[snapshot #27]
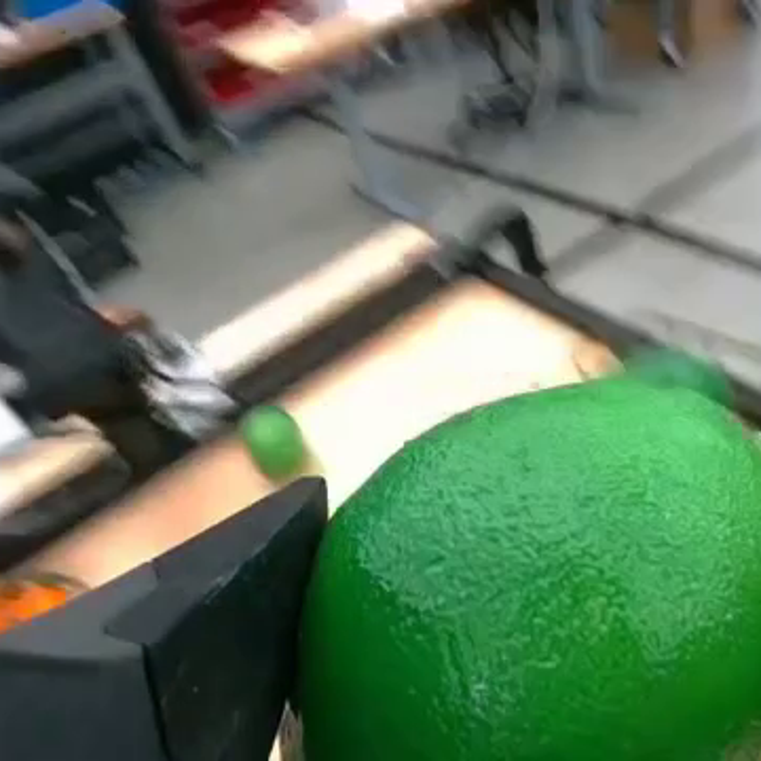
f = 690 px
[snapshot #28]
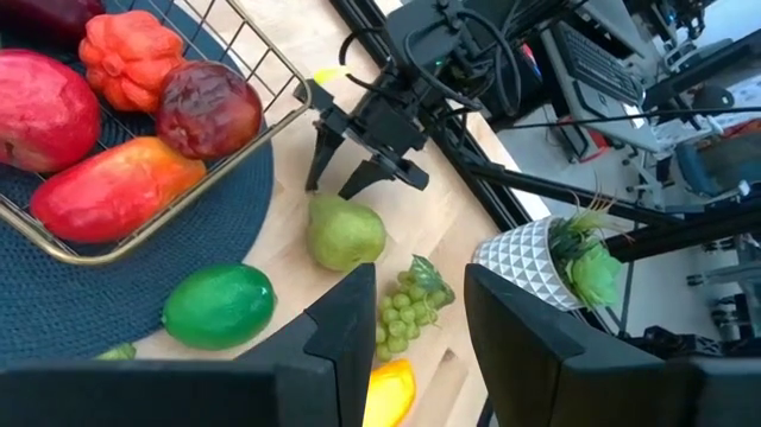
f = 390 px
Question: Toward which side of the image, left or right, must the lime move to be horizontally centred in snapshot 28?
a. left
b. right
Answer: b

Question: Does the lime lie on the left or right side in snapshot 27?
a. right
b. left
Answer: a

